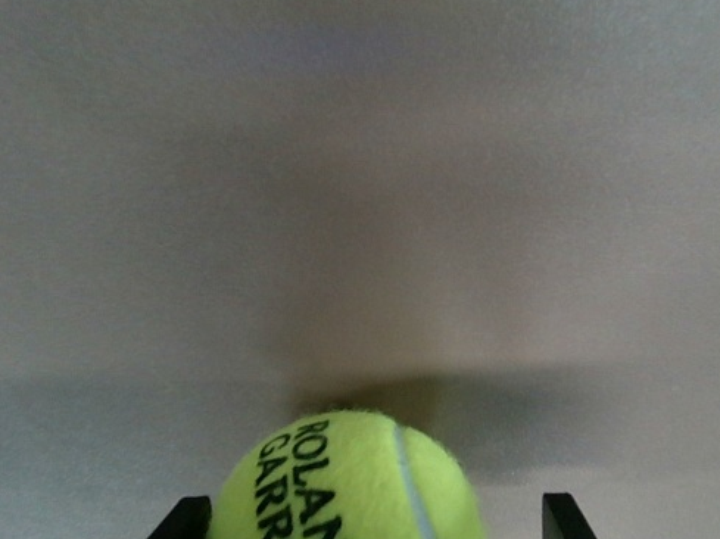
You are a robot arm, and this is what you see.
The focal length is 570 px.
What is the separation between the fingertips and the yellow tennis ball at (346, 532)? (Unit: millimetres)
about 52 mm

